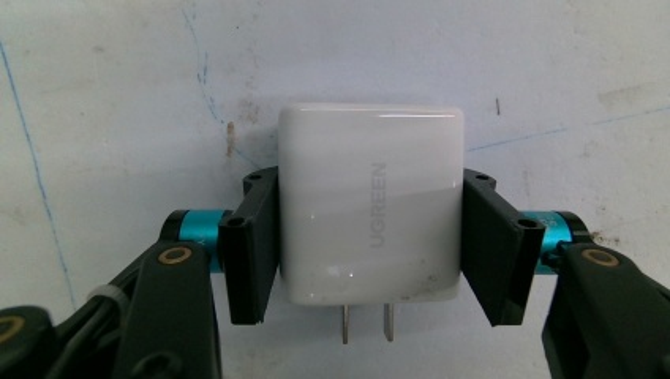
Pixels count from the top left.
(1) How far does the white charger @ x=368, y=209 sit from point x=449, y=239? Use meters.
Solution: ~0.020m
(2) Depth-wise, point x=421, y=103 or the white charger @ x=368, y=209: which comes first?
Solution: the white charger @ x=368, y=209
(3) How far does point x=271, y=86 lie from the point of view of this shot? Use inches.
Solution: ~4.1in
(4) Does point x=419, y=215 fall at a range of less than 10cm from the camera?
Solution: yes
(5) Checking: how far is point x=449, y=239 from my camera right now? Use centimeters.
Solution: ~7.7cm
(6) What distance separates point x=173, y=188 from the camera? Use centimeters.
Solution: ~10.2cm
